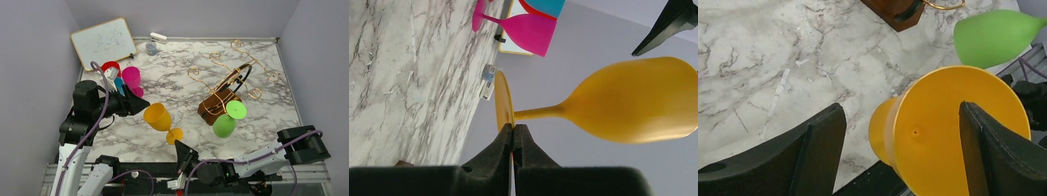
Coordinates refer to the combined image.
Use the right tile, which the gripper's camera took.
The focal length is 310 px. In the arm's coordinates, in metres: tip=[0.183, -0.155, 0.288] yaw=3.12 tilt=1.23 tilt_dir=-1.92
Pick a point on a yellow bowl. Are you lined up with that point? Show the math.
Yellow bowl: pixel (946, 137)
Going straight down, the gripper lands at: (744, 127)
Error right in the image ≈ 0.059 m
Error up in the image ≈ -0.013 m
Image right, in the arm's axes = (cos(yaw), sin(yaw)) = (cos(3.12), sin(3.12)) = (-1.000, 0.022)
Image up, in the arm's axes = (-sin(yaw), cos(yaw)) = (-0.022, -1.000)
Move = error right × image right + error up × image up = 0.059 × (-1.000, 0.022) + (-0.013) × (-0.022, -1.000) = (-0.059, 0.014) m
Target = tip + move = (0.183, -0.155) + (-0.059, 0.014) = (0.124, -0.141) m
Distance to move = √((-0.059)² + 0.014²) = 0.061 m
Lined up (within 0.02 m)? 0.061 ≥ 0.02, so no
